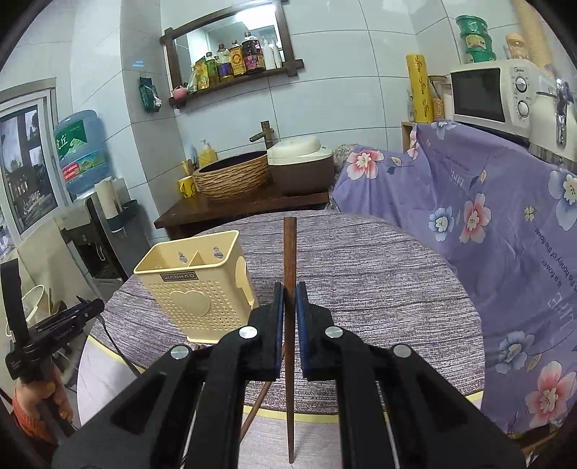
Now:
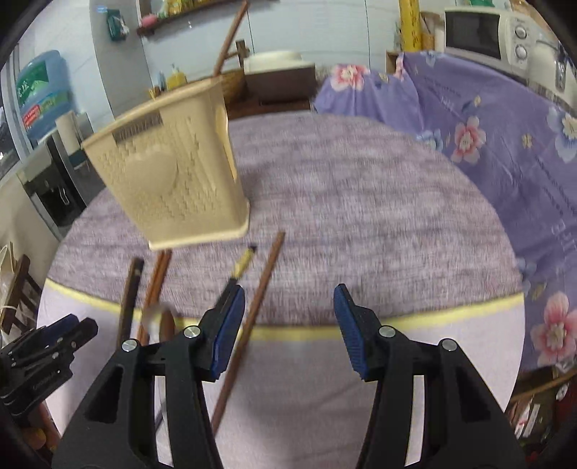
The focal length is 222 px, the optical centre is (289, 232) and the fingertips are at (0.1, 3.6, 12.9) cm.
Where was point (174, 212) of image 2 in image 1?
[207, 326]
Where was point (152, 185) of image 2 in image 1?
[191, 309]
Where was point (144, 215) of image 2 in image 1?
[184, 322]
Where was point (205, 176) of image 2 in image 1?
[230, 311]
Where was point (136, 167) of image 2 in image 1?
[178, 296]
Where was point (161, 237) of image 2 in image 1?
[197, 336]
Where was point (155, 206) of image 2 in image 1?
[193, 320]
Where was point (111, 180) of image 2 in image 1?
[159, 299]
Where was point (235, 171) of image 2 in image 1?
[252, 298]
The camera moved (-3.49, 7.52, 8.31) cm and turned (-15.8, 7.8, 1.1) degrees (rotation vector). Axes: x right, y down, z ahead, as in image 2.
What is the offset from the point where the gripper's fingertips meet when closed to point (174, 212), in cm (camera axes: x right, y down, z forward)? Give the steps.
In image 1: (207, 326)
Lens distortion: too large to triangulate
Estimated depth ≈ 20.4 cm
Right of the camera ≈ -11.7 cm
Down from the camera ≈ -2.1 cm
From the fingertips = (right, down, depth) − fingertips = (-11.7, -2.1, 20.4) − (0.1, 3.6, 12.9) = (-11.8, -5.7, 7.5) cm
Would closing now pinch that exact spot? no
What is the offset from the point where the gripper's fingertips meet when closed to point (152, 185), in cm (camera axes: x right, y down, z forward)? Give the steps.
In image 1: (191, 309)
Lens distortion: too large to triangulate
Estimated depth ≈ 17.4 cm
Right of the camera ≈ -12.6 cm
Down from the camera ≈ -4.4 cm
From the fingertips = (right, down, depth) − fingertips = (-12.6, -4.4, 17.4) − (0.1, 3.6, 12.9) = (-12.7, -8.0, 4.5) cm
Would closing now pinch that exact spot? no
